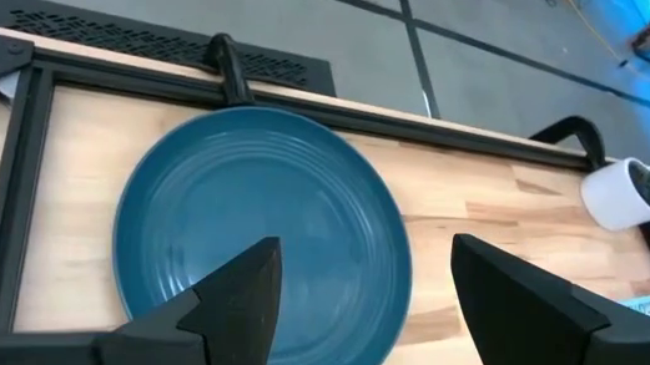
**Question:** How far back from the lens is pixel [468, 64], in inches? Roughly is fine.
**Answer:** Approximately 92 in.

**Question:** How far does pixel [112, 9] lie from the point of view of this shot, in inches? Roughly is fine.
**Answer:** 53 in or so.

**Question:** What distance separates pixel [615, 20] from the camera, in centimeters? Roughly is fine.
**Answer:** The camera is 412 cm from pixel [615, 20].

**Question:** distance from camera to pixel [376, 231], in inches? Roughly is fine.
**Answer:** Its depth is about 15 in.

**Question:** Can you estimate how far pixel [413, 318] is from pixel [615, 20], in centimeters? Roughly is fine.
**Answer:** Somewhere around 508 cm.

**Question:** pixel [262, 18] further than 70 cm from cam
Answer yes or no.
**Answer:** Yes

